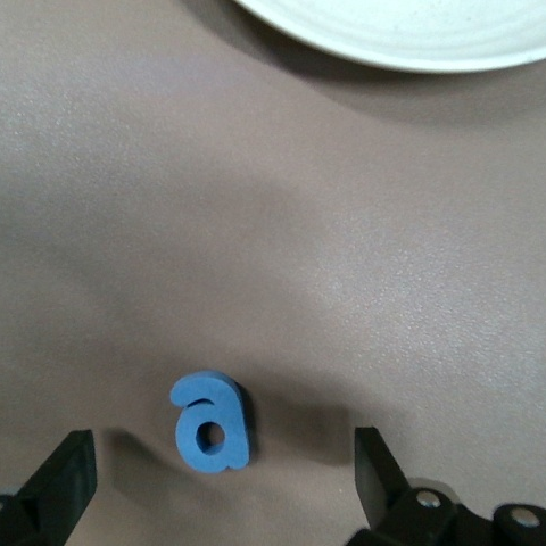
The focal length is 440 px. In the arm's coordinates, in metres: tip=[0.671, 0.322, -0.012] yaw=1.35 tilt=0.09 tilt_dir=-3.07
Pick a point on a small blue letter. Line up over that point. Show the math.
Small blue letter: pixel (211, 398)
Where the gripper would land: (226, 435)
Offset right in the picture ≈ -0.004 m
Offset up in the picture ≈ 0.019 m
Picture right, in the arm's axes = (cos(yaw), sin(yaw)) = (cos(1.35), sin(1.35)) = (0.219, 0.976)
Picture up, in the arm's axes = (-sin(yaw), cos(yaw)) = (-0.976, 0.219)
Move = offset right · picture right + offset up · picture up = -0.004 · (0.219, 0.976) + 0.019 · (-0.976, 0.219) = (-0.019, 0.000) m
Target = tip + move = (0.671, 0.322) + (-0.019, 0.000) = (0.652, 0.322) m
Distance to move = √((-0.019)² + 0.000²) = 0.019 m
Already lined up (within 0.02 m)? 0.019 < 0.02, so yes
